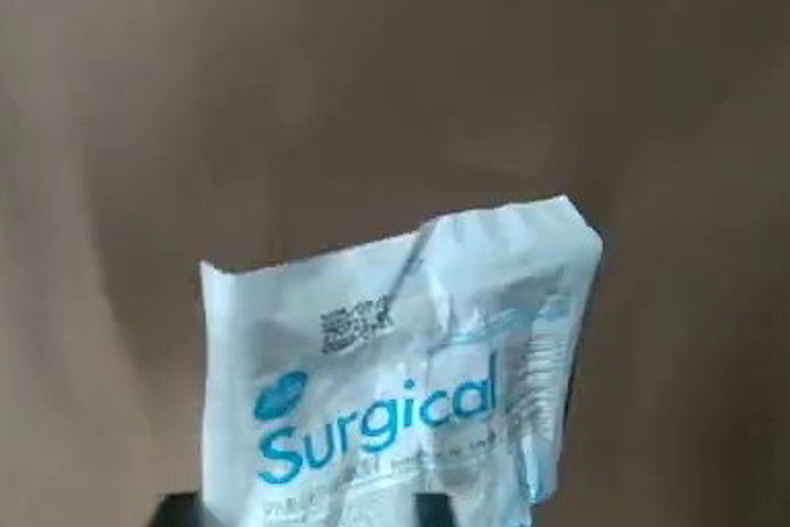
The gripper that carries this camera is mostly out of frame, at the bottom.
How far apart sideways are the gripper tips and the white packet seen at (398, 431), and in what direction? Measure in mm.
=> right 16mm
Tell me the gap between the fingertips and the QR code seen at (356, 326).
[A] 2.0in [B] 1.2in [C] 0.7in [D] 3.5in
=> A
